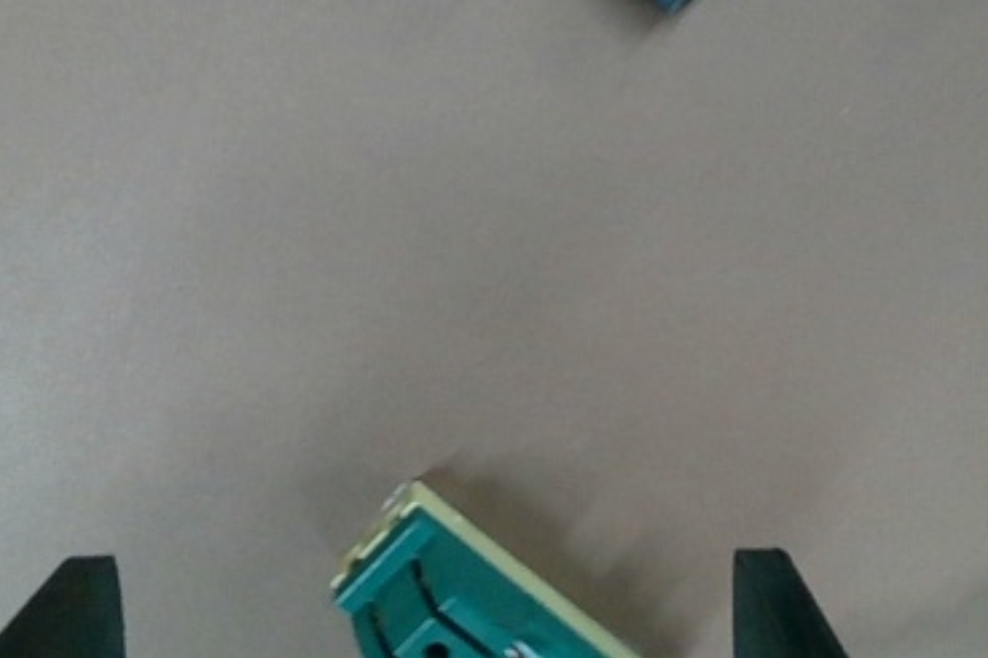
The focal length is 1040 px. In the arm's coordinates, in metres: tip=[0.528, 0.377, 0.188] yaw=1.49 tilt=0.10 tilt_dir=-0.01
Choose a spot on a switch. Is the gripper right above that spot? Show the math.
Switch: at (498, 640)
Where the gripper would land: (455, 248)
Offset right in the picture ~ 0.013 m
Offset up in the picture ~ -0.118 m
Picture right, in the arm's axes = (cos(yaw), sin(yaw)) = (cos(1.49), sin(1.49)) = (0.081, 0.997)
Picture up, in the arm's axes = (-sin(yaw), cos(yaw)) = (-0.997, 0.081)
Move = offset right * picture right + offset up * picture up = 0.013 * (0.081, 0.997) + (-0.118) * (-0.997, 0.081) = (0.119, 0.003) m
Goal = tip + move = (0.528, 0.377) + (0.119, 0.003) = (0.647, 0.380) m
Distance to move = sqrt(0.119**2 + 0.003**2) = 0.119 m
Lined up (within 0.02 m)? 0.119 >= 0.02, so no
